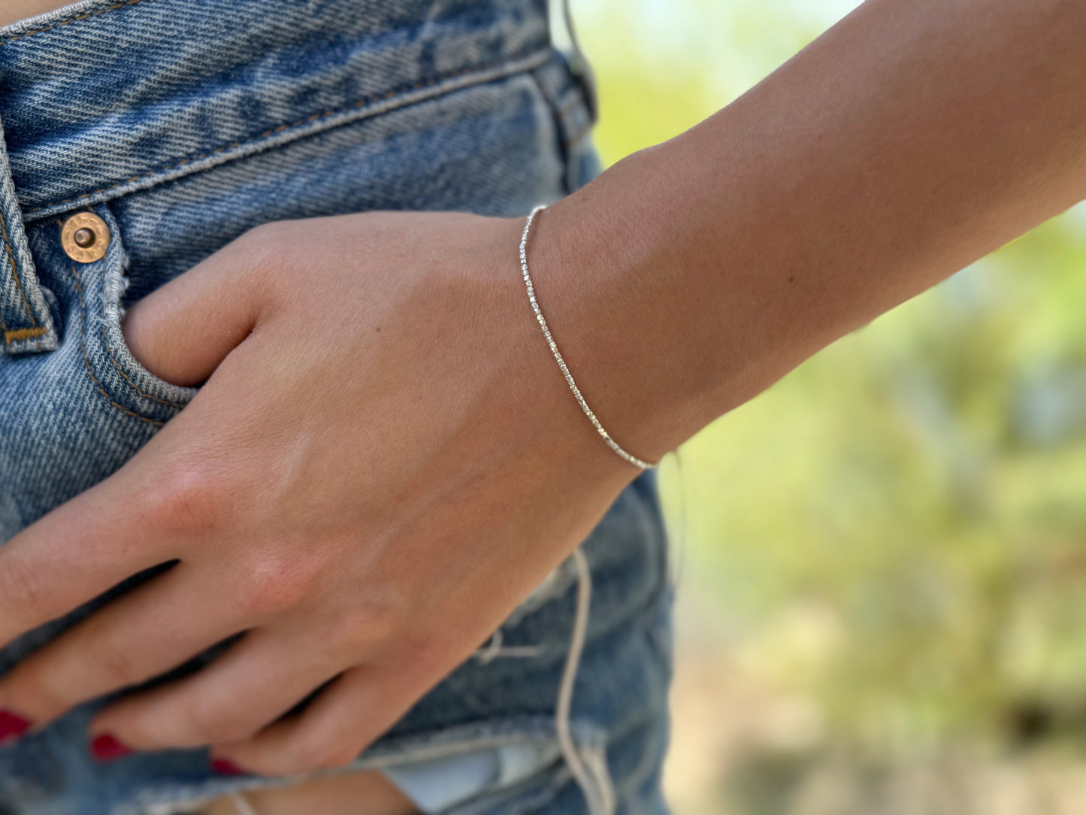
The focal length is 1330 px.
Before I go further, how long is the silver beaded bracelet?
54 mm.
How far from the camera would you say the silver beaded bracelet is?
256 mm.
